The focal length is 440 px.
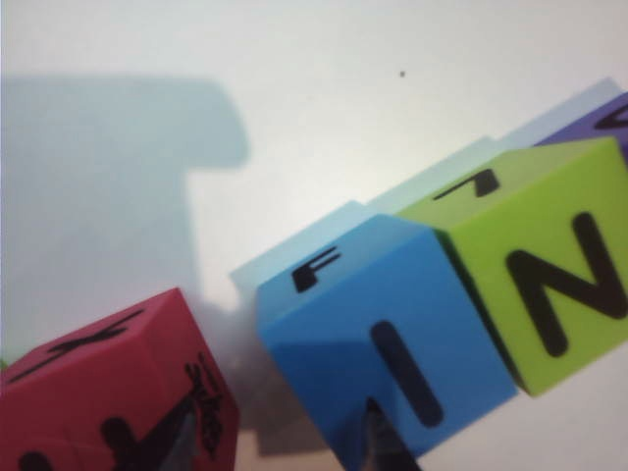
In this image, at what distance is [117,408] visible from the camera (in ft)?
0.333

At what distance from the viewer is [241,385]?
155 mm

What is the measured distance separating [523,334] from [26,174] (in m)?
0.151

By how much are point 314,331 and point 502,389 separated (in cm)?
5.1

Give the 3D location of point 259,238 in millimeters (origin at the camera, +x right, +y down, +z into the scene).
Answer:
(-21, 1, 150)

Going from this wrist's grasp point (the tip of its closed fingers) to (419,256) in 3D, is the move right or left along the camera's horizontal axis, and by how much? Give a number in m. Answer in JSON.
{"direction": "right", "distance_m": 0.032}

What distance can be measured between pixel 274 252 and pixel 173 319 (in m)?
0.040

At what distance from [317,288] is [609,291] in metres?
0.074

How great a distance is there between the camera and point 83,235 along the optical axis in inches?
5.62

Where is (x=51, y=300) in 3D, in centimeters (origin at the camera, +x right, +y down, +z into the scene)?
(-8.7, 2.1, 14.4)

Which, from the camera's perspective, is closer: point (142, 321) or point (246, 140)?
point (142, 321)

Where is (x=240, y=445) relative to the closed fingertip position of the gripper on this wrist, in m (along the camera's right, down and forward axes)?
(-0.019, 0.036, 0.063)

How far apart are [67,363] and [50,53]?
0.309 ft

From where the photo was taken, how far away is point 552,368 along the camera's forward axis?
0.375 ft

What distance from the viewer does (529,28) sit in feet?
0.507

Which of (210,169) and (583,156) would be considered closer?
(583,156)

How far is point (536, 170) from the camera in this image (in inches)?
4.58

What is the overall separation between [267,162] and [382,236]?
50 mm

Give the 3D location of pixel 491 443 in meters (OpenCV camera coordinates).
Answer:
(0.065, 0.079, 0.171)

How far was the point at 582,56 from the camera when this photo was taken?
6.24 inches

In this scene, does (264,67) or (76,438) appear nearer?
(76,438)

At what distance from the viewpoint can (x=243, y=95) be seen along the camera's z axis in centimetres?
14.4

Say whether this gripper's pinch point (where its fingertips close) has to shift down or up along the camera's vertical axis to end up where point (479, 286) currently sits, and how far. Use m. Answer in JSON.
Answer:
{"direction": "up", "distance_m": 0.026}

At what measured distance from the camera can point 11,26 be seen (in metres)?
0.133

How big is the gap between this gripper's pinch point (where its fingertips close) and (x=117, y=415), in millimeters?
38
